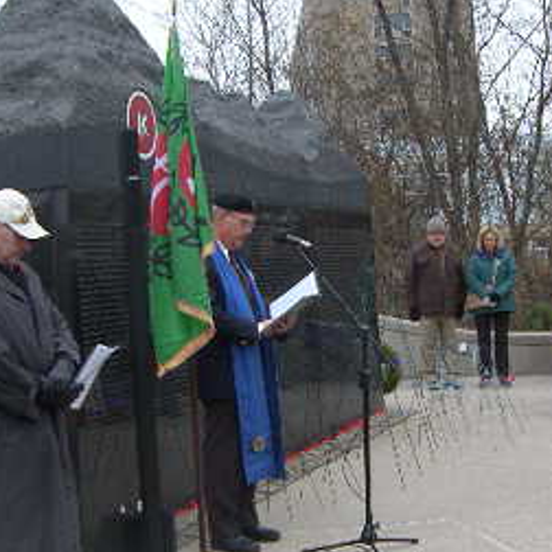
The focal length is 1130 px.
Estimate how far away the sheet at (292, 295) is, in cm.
538.0
